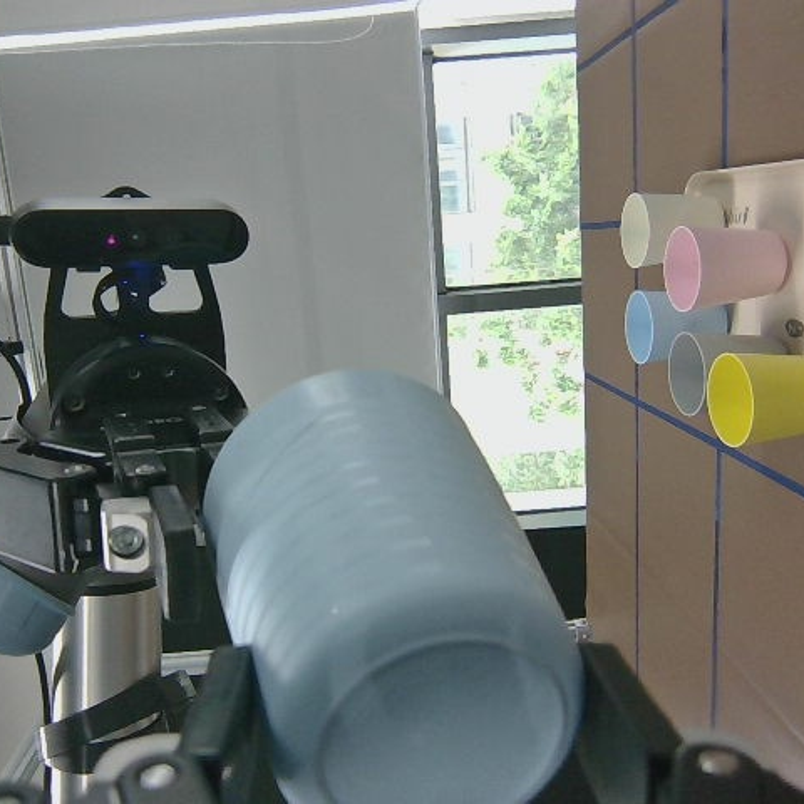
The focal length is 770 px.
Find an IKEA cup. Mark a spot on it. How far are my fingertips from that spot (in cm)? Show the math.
Where the fingertips would meet: at (415, 688), depth: about 16.0 cm
IKEA cup: at (716, 267), depth: about 65.4 cm
Forward = object depth - fingertip depth = 65.4 - 16.0 = 49.4 cm
Right of the fingertips: about 28.8 cm
Down from the fingertips: about -17.0 cm
Straight-line distance = sqrt(forward^2 + right^2 + down^2) = sqrt(49.4^2 + 28.8^2 + (-17.0)^2) = 59.7 cm
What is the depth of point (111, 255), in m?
0.283
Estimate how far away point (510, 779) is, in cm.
13.2
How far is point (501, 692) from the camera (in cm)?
12.5
